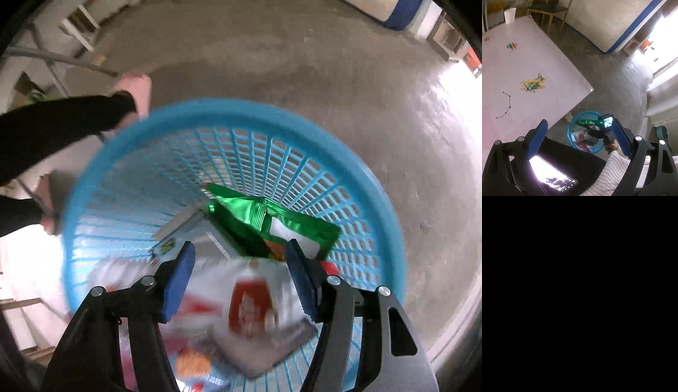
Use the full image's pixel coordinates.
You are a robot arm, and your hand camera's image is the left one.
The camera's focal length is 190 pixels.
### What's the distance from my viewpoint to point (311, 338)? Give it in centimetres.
Around 10.7 cm

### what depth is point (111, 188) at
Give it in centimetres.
Around 13.8 cm

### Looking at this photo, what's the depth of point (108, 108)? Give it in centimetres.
Around 26.1 cm

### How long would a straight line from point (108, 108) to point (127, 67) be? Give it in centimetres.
Around 37.5 cm

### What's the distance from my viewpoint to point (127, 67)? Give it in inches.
Around 17.6 in

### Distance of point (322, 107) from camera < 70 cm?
Yes

